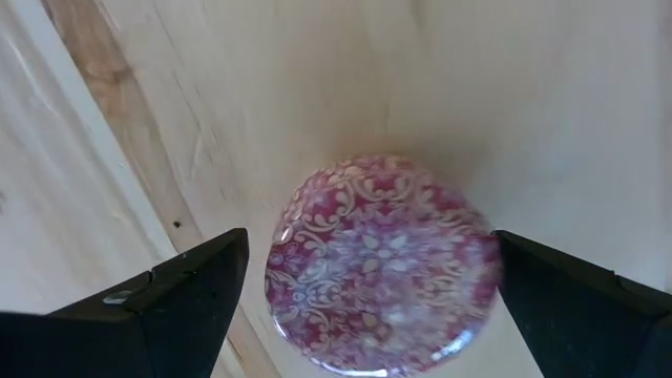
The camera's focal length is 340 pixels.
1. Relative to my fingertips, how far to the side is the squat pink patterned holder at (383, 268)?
0.1 centimeters right
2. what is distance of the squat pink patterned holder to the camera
8.3 centimeters
